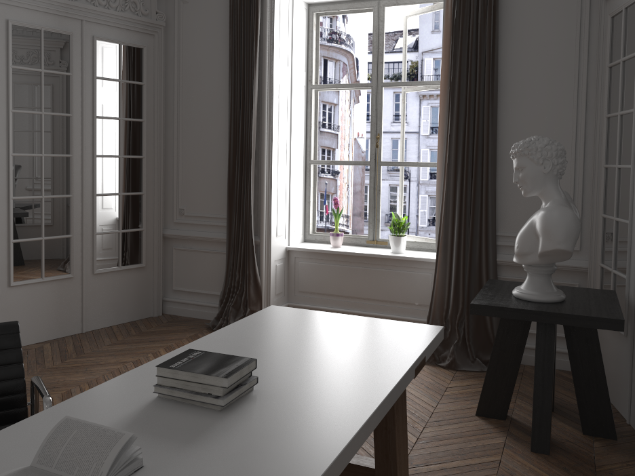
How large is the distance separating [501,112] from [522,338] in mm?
1811

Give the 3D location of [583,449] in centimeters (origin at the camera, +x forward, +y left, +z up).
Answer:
(327, -142, -112)

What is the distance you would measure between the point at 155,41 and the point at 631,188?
4.15 meters

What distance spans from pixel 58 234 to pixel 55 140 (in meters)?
0.77

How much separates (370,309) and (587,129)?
237 centimetres

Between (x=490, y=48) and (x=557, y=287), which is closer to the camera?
(x=557, y=287)

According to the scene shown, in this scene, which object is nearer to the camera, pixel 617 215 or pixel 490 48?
pixel 617 215

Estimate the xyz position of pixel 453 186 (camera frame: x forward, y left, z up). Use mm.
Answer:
(4504, -1029, 393)

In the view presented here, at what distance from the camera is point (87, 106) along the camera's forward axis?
5.00 meters

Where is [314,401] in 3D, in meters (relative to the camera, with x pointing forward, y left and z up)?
(1.94, 0.01, -0.51)

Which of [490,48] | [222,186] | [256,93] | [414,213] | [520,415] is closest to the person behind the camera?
[520,415]

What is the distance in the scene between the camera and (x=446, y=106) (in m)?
4.50

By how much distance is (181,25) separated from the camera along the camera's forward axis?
18.0 ft

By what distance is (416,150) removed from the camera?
27.2ft

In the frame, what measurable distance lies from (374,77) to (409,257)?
1.70 meters

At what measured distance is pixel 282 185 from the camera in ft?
18.0

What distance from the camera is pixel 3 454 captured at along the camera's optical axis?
1582mm

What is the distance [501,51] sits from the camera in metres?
4.40

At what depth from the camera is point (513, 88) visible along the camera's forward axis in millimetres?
4398

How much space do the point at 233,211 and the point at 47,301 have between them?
1673 mm

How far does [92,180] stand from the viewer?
512 centimetres

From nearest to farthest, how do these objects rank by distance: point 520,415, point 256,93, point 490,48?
point 520,415 < point 490,48 < point 256,93

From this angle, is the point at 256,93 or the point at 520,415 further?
the point at 256,93
